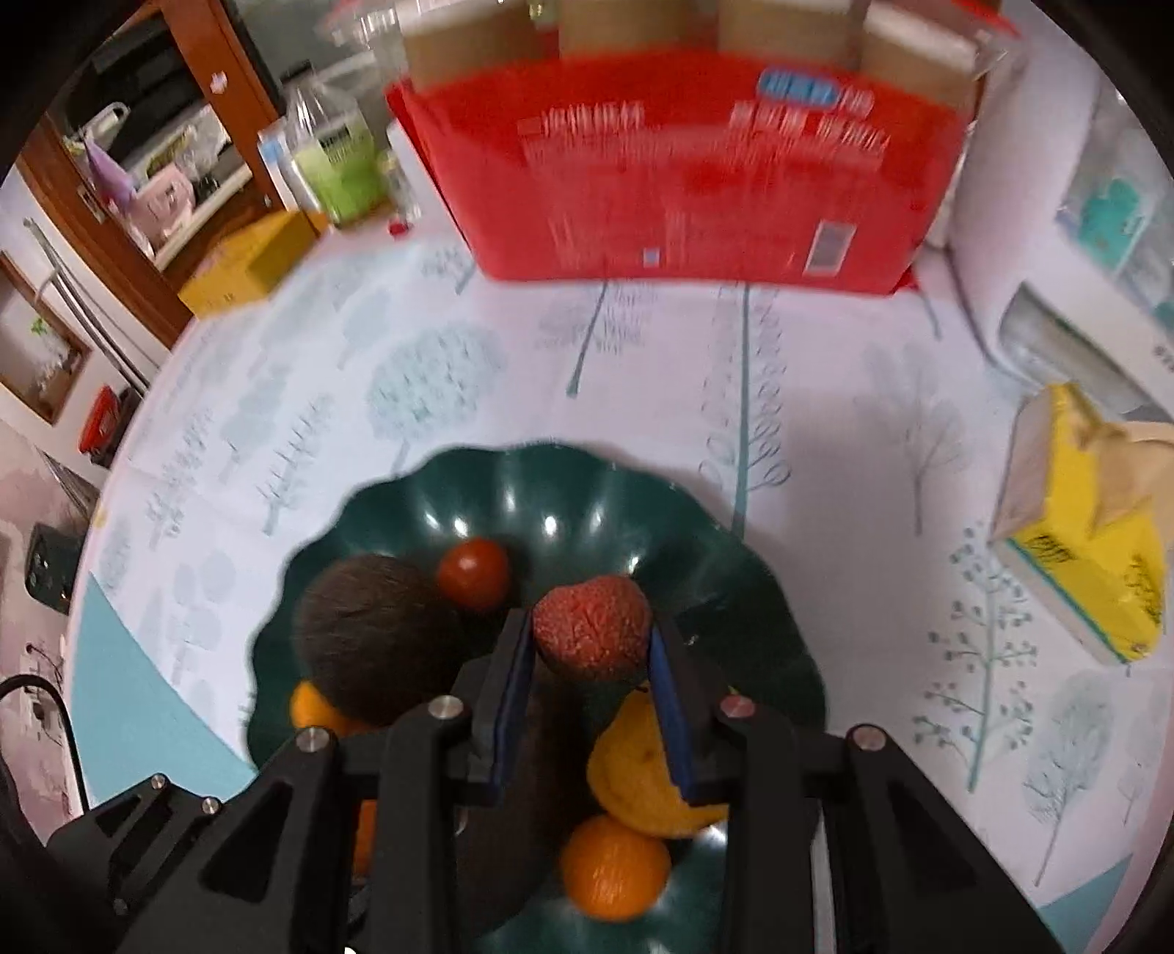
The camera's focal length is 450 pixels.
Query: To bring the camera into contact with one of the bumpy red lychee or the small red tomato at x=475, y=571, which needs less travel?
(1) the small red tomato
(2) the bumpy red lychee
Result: 2
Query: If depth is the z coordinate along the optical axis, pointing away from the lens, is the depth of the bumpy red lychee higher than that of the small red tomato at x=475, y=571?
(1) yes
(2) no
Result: 2
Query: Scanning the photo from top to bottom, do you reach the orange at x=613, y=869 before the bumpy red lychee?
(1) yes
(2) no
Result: 2
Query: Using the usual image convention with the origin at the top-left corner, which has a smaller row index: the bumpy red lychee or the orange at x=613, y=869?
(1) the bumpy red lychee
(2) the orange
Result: 1
